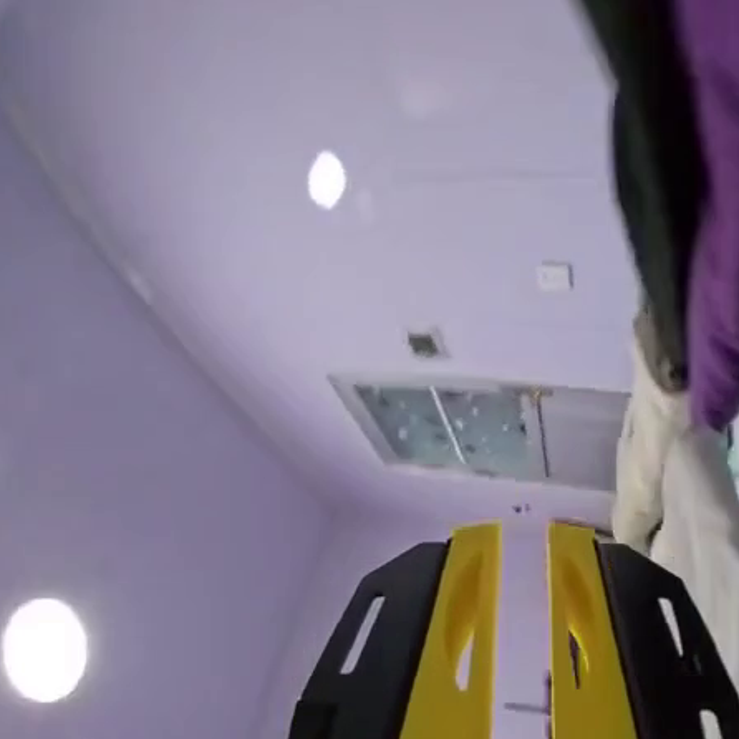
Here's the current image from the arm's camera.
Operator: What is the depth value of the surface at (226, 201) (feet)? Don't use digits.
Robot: six feet
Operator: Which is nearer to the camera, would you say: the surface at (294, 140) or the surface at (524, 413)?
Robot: the surface at (294, 140)
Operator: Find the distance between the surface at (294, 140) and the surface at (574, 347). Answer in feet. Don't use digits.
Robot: four feet
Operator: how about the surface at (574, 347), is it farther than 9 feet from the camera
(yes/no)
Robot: no
